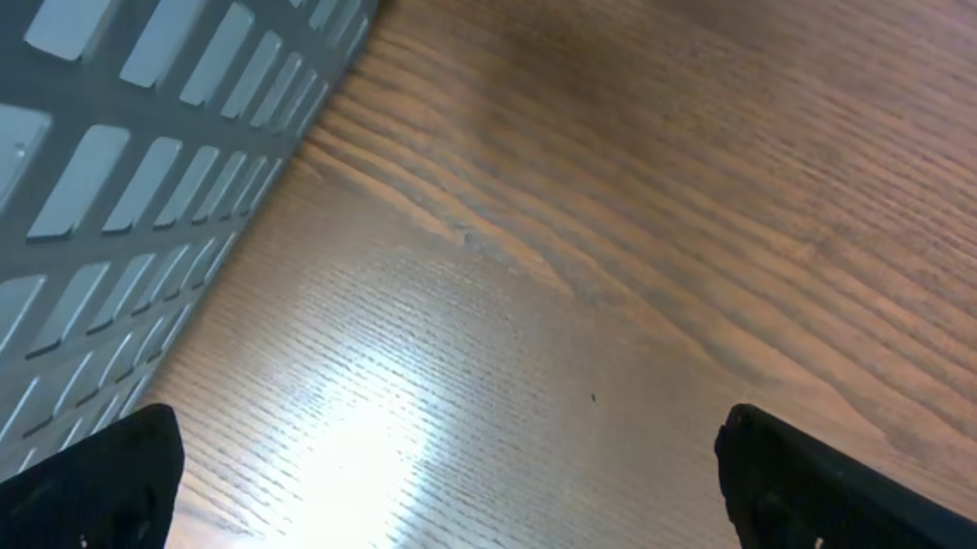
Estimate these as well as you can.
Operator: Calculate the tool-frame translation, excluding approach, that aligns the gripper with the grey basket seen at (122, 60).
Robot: left 6.0 centimetres / up 5.7 centimetres
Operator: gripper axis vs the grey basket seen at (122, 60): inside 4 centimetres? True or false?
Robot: false
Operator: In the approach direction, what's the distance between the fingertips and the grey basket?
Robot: roughly 3.7 centimetres
